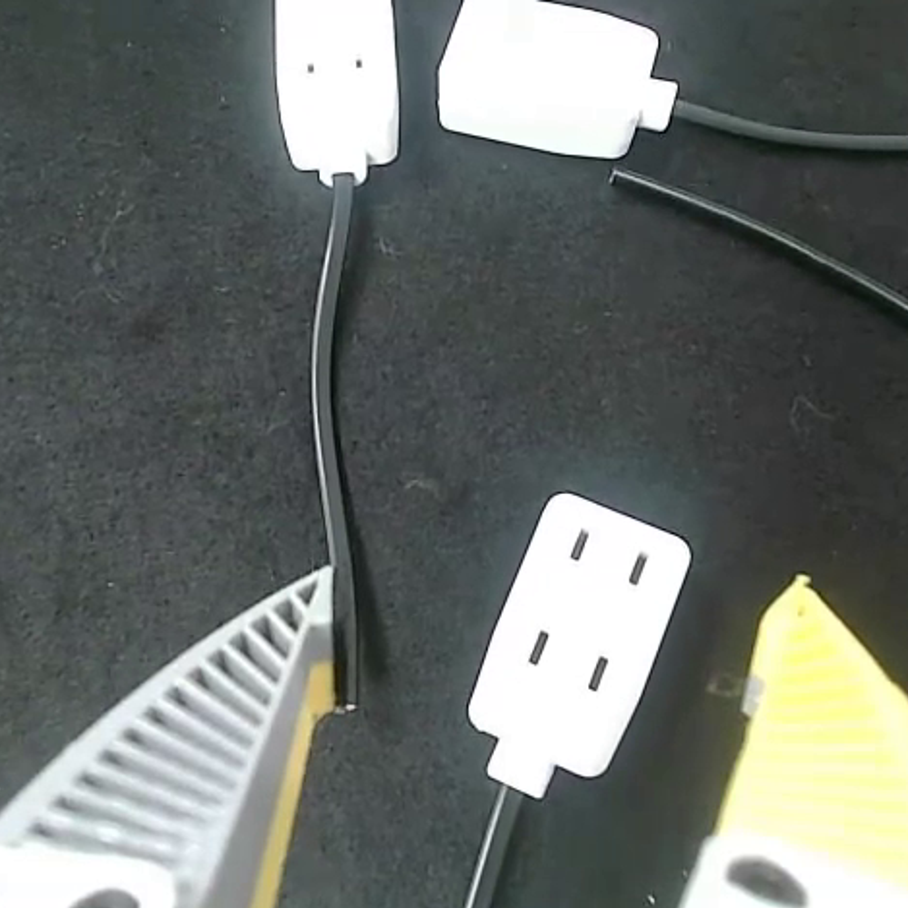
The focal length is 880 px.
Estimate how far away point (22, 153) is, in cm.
23.1
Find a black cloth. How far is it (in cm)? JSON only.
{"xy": [59, 227], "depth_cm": 22.3}
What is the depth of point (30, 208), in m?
0.226
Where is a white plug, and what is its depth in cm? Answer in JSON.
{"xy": [597, 585], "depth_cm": 16.6}
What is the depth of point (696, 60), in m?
0.225
